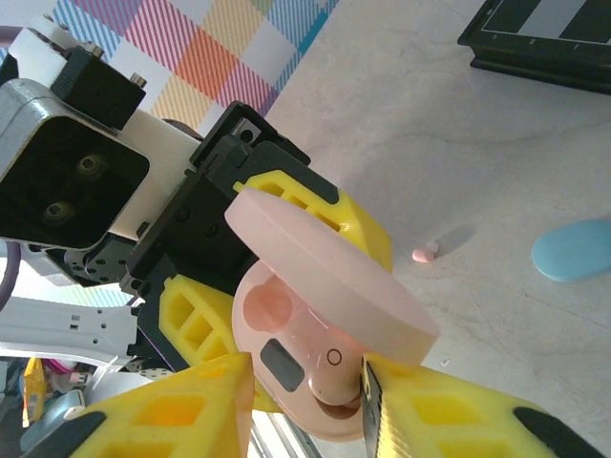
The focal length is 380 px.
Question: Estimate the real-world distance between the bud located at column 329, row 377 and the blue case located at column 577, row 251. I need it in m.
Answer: approx. 0.273 m

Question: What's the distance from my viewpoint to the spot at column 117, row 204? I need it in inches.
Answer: approx. 5.0 in

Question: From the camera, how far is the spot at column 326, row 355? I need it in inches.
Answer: approx. 4.0 in

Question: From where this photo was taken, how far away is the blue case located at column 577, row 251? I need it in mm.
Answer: approx. 281 mm

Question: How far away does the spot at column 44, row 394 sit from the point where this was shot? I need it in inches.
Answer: approx. 29.7 in

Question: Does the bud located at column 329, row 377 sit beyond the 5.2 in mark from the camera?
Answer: no

